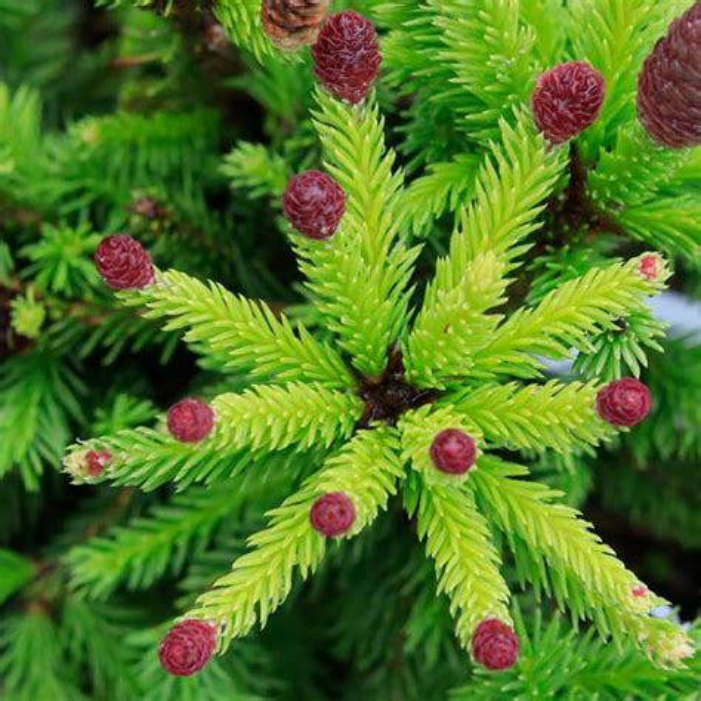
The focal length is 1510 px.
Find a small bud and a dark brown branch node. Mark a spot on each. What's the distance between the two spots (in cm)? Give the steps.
Small bud: pixel (87, 463), depth ≈ 34.6 cm
Dark brown branch node: pixel (391, 394), depth ≈ 36.7 cm
Gap in the image plane ≈ 7.2 cm
Depth gap = 36.7 - 34.6 = 2.1 cm
Total distance = √(gap in the image plane² + depth gap²) = √(7.2² + 2.1²) = 7.5 cm
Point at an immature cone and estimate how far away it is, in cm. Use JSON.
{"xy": [348, 55], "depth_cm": 33.9}
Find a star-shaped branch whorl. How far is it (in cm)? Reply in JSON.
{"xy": [398, 395], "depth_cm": 36.7}
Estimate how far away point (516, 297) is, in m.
0.40
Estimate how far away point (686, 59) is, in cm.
32.4
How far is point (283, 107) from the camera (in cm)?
44.5
